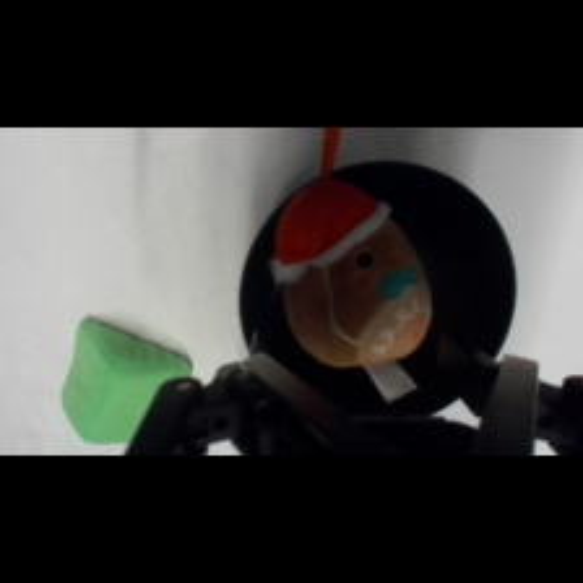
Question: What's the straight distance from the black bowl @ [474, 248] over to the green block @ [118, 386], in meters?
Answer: 0.276 m

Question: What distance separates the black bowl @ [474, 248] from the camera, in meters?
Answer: 0.220 m

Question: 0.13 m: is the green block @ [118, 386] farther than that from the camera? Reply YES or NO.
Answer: YES

